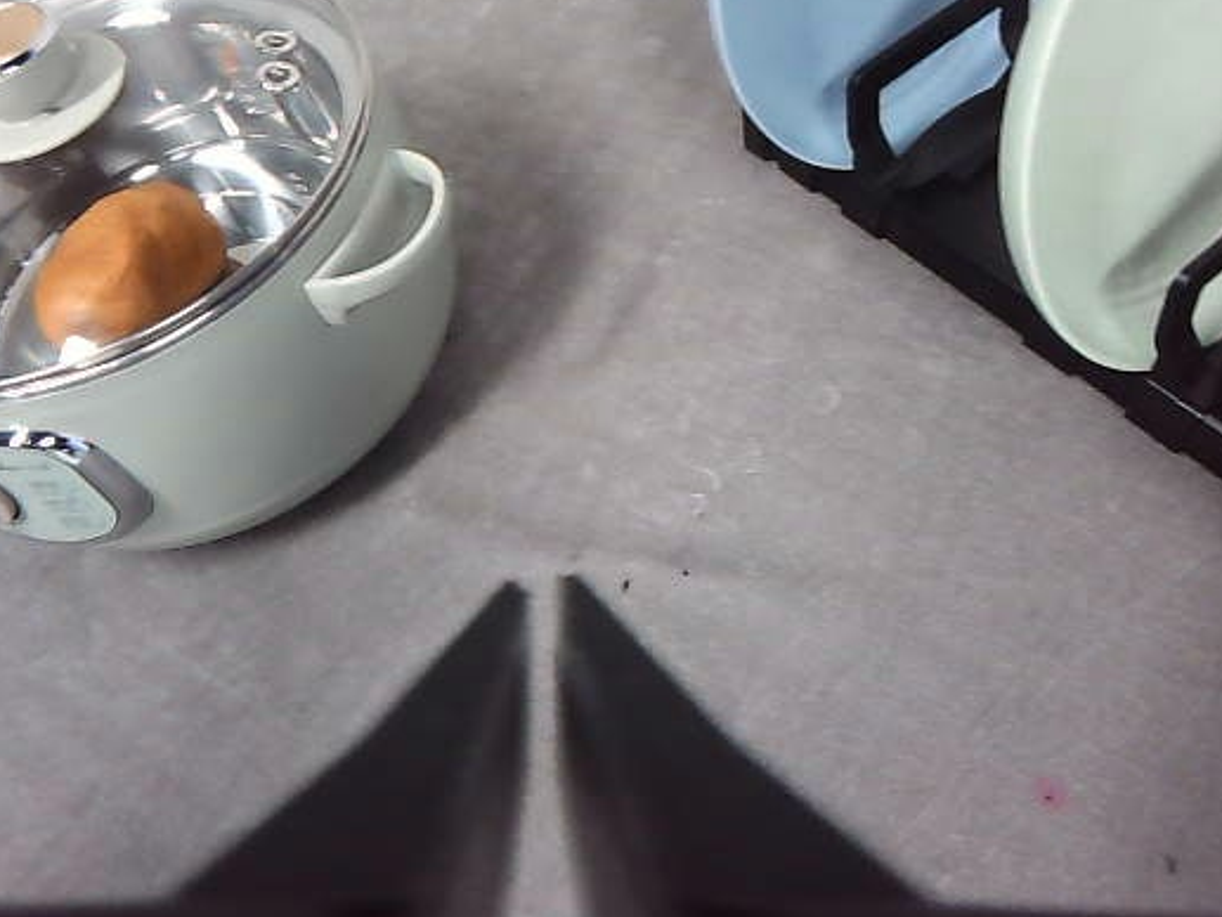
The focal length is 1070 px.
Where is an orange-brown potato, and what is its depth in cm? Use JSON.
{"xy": [145, 254], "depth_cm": 45.1}
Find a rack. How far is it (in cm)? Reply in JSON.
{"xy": [927, 197], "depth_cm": 49.1}
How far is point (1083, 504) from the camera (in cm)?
40.5
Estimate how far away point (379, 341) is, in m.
0.43
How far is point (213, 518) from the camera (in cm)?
42.9
